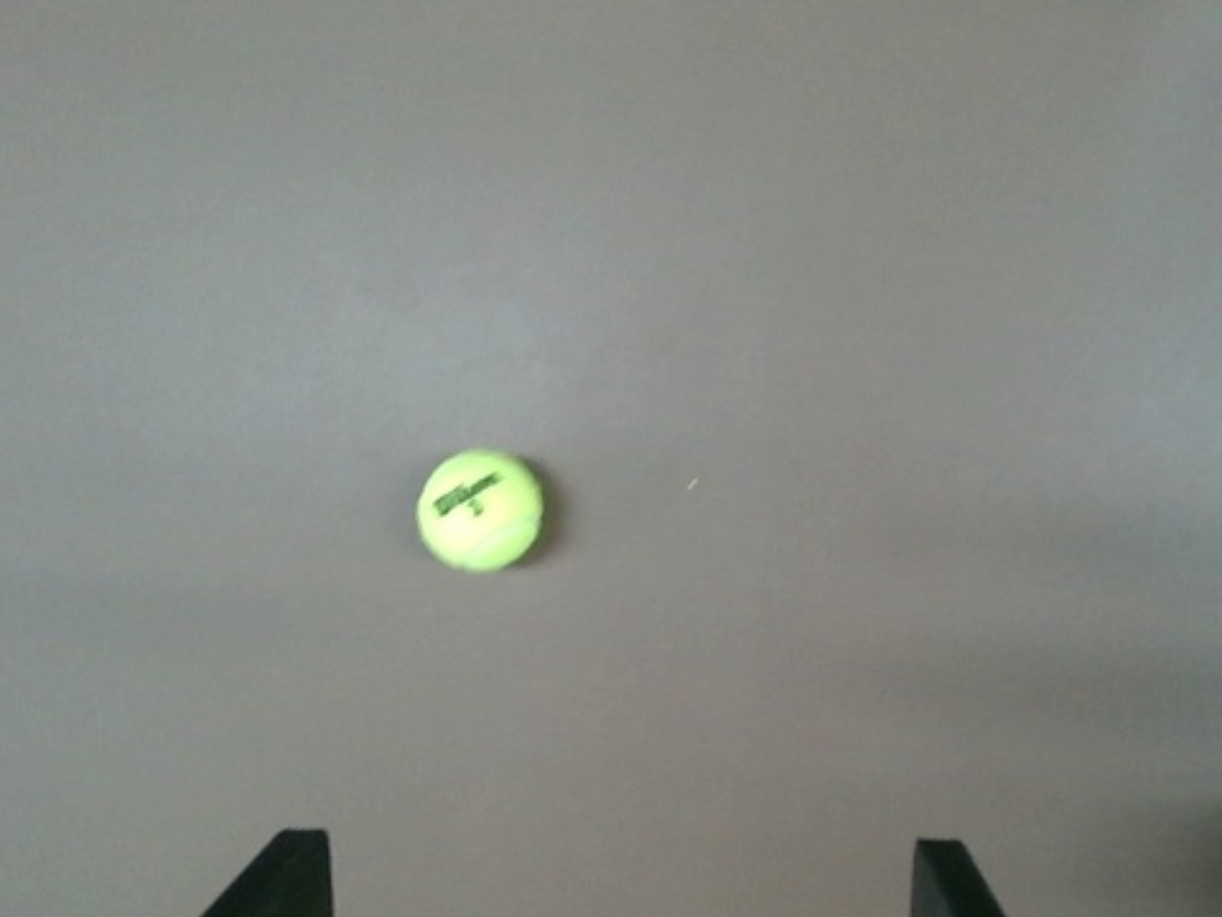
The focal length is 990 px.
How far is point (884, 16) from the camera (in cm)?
56.3
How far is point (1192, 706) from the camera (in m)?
0.582
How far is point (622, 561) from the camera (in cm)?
60.0
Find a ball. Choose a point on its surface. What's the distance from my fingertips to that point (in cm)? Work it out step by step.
Where the fingertips would meet: pixel (623, 893), depth ≈ 16.4 cm
Ball: pixel (482, 495), depth ≈ 54.2 cm
Ahead = object depth − fingertip depth = 54.2 − 16.4 = 37.8 cm
Right of the fingertips ≈ -10.1 cm
Down from the fingertips ≈ -7.6 cm
Distance = √(ahead² + right² + down²) = √(37.8² + (-10.1)² + (-7.6)²) = 39.9 cm
